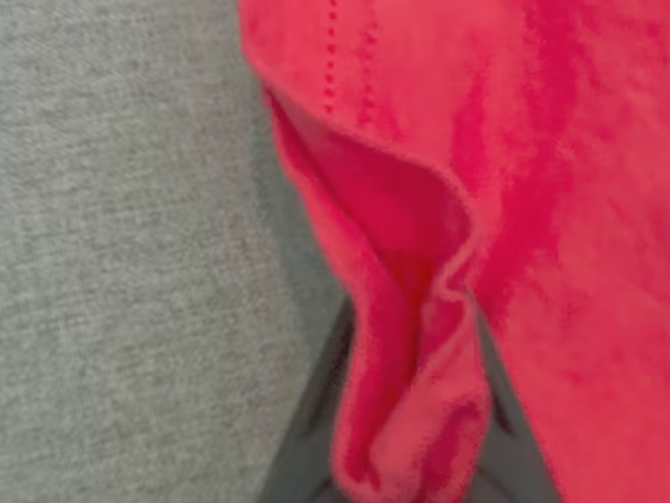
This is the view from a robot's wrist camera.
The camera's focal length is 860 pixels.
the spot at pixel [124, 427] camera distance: 11.7 cm
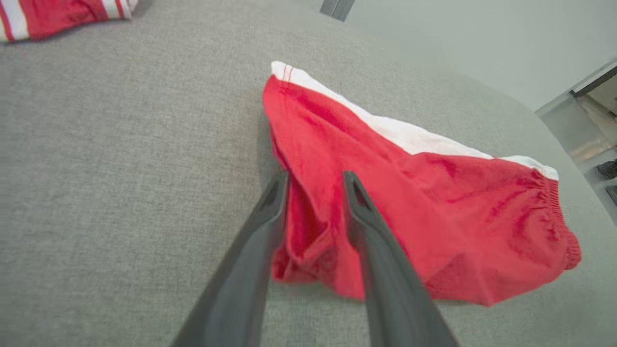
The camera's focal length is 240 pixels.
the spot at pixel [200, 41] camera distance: 20.6 cm
